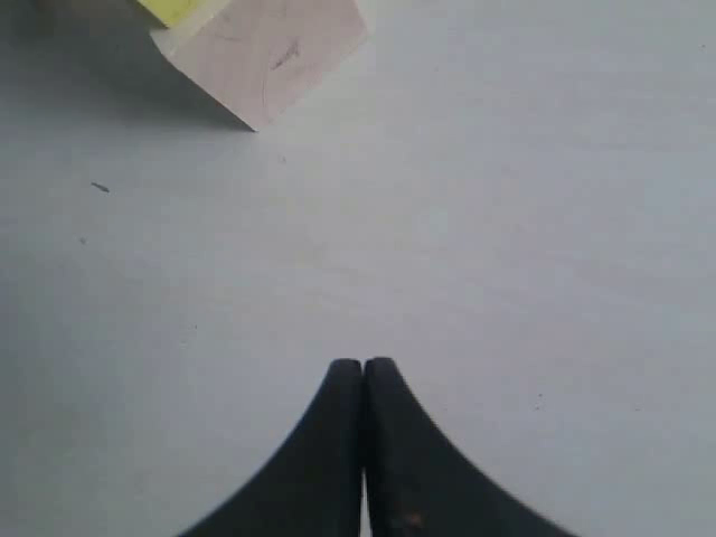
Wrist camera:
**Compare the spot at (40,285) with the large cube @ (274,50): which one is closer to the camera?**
the large cube @ (274,50)

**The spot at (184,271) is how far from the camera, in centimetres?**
29.5 cm

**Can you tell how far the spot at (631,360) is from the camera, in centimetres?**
22.6 cm

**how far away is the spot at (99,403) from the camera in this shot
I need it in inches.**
11.7 in

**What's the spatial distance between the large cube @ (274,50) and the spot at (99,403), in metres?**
0.205 m

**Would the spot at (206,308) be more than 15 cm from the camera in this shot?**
yes

